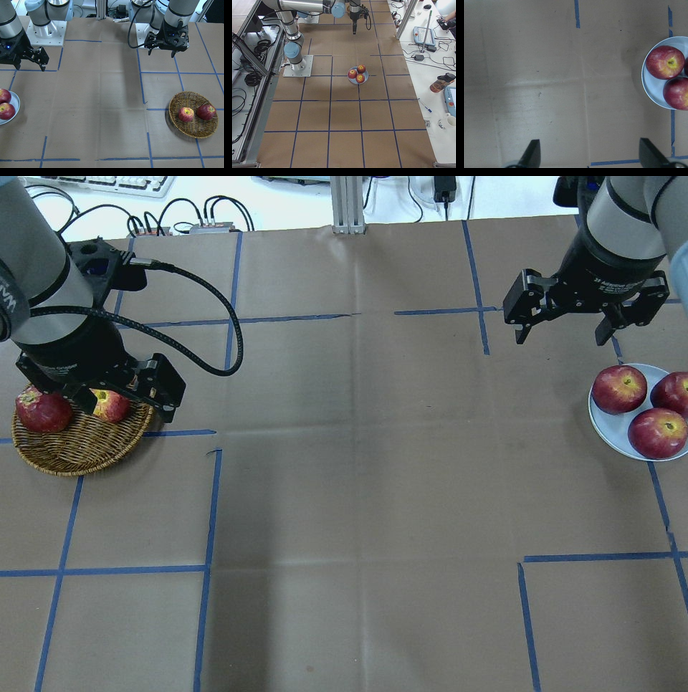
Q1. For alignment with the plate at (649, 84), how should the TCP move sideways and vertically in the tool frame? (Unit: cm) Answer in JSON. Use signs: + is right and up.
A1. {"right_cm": 17.4, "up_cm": 2.8}

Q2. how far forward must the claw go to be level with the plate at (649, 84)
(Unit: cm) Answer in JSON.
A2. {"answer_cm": 26.1}

